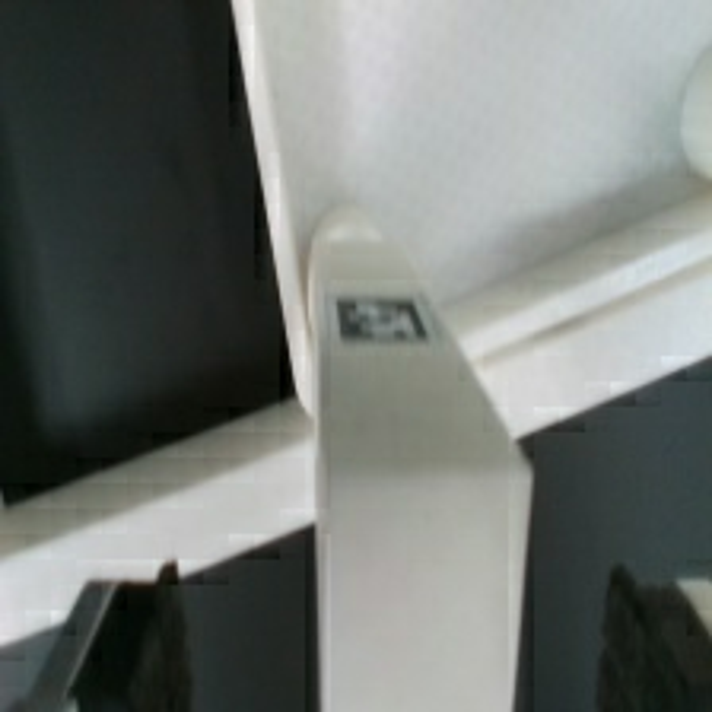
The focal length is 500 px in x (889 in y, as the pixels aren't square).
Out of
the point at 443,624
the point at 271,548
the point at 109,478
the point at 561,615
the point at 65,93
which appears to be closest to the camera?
the point at 443,624

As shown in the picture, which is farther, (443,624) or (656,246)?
(656,246)

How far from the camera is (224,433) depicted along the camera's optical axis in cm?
21.3

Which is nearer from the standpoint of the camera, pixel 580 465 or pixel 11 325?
pixel 11 325

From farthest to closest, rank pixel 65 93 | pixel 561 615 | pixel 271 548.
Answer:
pixel 561 615, pixel 271 548, pixel 65 93

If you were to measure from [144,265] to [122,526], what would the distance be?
5.8 cm

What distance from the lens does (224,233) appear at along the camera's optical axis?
8.06 inches

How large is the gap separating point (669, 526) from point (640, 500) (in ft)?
0.065

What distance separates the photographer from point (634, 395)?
0.784ft

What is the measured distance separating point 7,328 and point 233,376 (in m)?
0.089

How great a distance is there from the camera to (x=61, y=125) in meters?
0.191

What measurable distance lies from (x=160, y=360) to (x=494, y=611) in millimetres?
168

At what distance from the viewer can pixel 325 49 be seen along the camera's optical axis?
0.195 m

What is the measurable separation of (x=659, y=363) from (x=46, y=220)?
24.7 centimetres

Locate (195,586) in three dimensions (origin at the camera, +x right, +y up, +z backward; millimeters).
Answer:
(-77, -61, -233)

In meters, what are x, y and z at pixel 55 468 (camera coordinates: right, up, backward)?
(-0.130, -0.028, -0.214)

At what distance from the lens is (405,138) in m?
0.204

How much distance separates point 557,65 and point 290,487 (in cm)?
14.4

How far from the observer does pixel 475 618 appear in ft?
0.273

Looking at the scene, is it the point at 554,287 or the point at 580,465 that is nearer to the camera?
the point at 554,287

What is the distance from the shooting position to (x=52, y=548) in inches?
7.42

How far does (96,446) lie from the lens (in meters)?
0.215

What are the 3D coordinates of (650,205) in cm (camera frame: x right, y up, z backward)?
(12.7, 3.6, -22.1)
